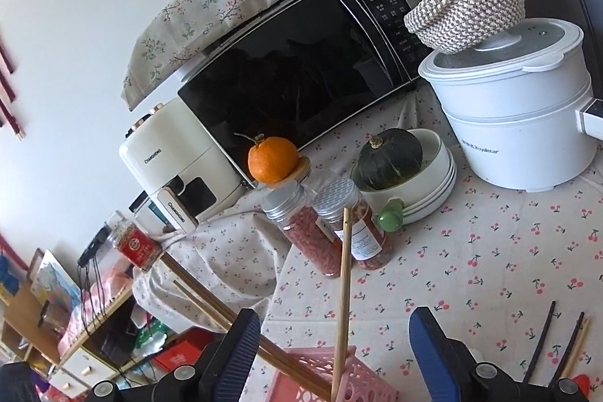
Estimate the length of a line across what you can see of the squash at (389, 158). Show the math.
Actual size ≈ 9.8 cm
Endpoints: (358, 171), (421, 145)
Size in pixels = √((421 − 358)² + (171 − 145)²) = 68 px
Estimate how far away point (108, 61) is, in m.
0.592
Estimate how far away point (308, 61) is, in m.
0.456
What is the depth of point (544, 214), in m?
0.297
